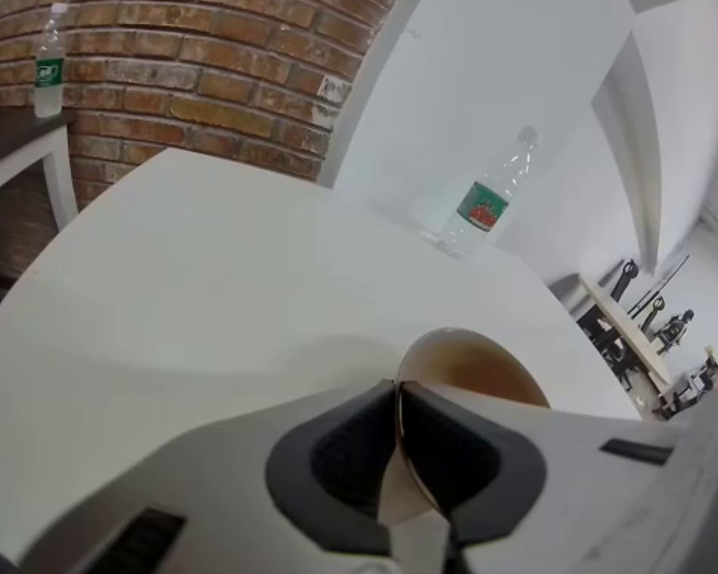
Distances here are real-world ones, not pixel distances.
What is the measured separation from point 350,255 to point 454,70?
0.30 m

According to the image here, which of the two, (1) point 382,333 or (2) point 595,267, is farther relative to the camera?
(2) point 595,267

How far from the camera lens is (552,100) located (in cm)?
24.3

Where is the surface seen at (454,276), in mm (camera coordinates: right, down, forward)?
(131, -14, 293)

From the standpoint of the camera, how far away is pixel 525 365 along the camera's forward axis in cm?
21.8

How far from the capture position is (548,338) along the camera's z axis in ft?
0.93

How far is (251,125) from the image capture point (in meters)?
0.37

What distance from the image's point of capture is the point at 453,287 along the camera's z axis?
0.27m

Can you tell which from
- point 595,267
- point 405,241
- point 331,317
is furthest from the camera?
point 595,267

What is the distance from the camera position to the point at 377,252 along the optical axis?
0.26 m

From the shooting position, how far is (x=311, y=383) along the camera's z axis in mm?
130

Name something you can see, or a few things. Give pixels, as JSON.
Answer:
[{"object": "plastic water bottle", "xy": [483, 199]}]

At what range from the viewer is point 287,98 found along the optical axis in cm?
35.1

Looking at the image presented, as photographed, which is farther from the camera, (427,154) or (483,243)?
(483,243)

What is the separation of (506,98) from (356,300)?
39.2 centimetres

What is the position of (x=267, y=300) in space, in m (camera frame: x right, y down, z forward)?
(-0.064, 0.010, 0.157)

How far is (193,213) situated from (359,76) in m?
0.38

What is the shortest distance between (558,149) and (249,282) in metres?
0.59
